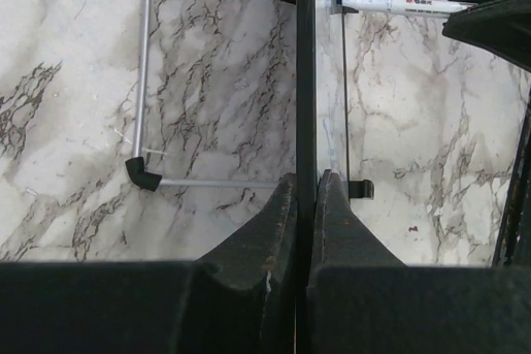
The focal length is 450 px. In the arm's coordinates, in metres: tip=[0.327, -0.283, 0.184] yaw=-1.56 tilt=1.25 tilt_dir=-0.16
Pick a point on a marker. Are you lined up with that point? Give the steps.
Marker: at (409, 7)
Where the gripper would land if it went straight down: (203, 233)
Offset right in the image ~ 0.082 m
Offset up in the image ~ 0.120 m
Image right, in the arm's axes = (cos(yaw), sin(yaw)) = (cos(-1.56), sin(-1.56)) = (0.011, -1.000)
Image up, in the arm's axes = (-sin(yaw), cos(yaw)) = (1.000, 0.011)
Move = offset right * image right + offset up * image up = 0.082 * (0.011, -1.000) + 0.120 * (1.000, 0.011) = (0.121, -0.081) m
Target = tip + move = (0.327, -0.283) + (0.121, -0.081) = (0.448, -0.364) m
Length of the move = sqrt(0.121**2 + (-0.081)**2) = 0.146 m
Lined up (within 0.02 m)? 0.146 >= 0.02, so no
